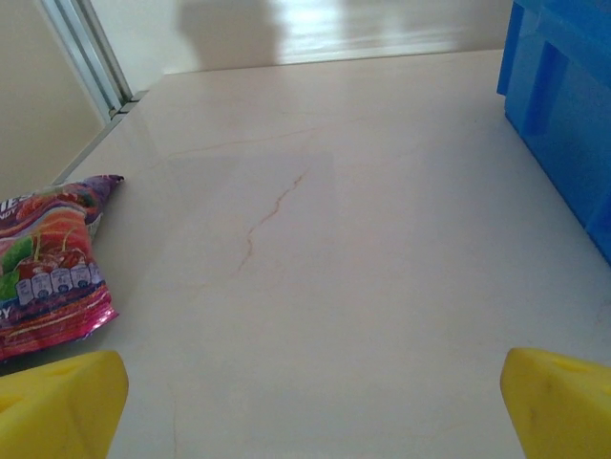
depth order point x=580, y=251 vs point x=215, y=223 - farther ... point x=215, y=223
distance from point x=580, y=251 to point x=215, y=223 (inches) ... 8.4
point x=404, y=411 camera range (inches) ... 6.0
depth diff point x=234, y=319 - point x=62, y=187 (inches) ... -1.6
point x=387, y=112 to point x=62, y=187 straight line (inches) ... 10.1
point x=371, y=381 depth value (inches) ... 6.4
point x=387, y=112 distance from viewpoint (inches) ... 13.0
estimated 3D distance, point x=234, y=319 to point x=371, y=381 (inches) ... 3.0
